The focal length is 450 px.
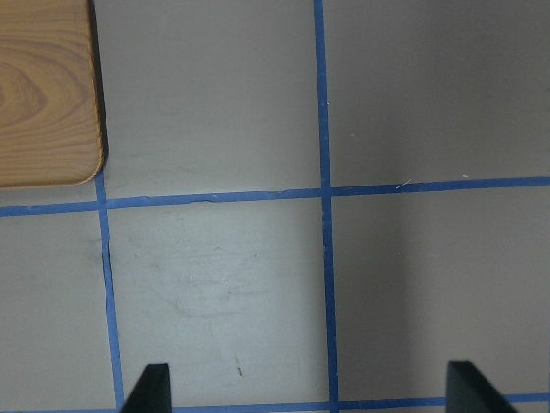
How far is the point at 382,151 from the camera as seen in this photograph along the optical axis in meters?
0.47

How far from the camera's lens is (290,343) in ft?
1.62

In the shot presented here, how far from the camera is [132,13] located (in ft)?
1.51

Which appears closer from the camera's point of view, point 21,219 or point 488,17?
point 488,17

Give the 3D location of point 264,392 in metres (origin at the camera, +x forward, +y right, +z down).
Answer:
(0.501, -0.012, 0.206)

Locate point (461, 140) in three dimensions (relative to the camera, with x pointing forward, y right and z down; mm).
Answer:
(466, 192, -68)

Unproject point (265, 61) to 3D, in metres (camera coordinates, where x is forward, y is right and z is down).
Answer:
(0.464, -0.010, -0.148)

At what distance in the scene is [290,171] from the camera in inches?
18.69

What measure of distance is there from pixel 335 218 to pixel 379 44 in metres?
0.18

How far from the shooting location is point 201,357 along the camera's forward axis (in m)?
0.50

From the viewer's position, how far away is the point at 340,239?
48.1cm

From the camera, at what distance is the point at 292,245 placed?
48.3cm

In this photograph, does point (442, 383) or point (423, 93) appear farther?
point (442, 383)

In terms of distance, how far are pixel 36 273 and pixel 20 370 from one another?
4.52 inches

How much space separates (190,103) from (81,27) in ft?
0.44

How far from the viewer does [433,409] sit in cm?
49.9

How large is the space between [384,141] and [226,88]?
173 millimetres

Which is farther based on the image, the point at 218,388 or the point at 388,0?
the point at 218,388

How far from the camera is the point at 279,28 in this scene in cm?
46.0

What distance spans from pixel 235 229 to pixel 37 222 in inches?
8.48

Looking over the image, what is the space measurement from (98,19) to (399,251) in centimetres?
39.6
